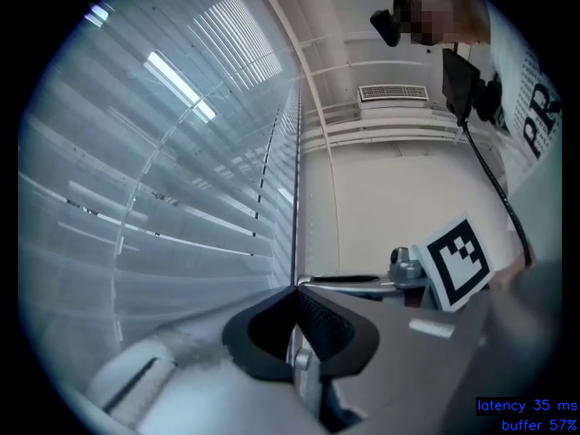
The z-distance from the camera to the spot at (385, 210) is 5 feet.
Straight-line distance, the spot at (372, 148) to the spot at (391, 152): 1 foot.
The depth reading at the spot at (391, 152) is 6 feet.
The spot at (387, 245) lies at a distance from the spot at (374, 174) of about 3 feet.
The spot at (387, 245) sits 4 feet from the camera.
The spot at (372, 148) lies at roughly 6 feet from the camera.
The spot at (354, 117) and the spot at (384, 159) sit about 3 feet from each other.
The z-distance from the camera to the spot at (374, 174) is 5 feet.
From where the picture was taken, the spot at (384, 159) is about 6 feet away.
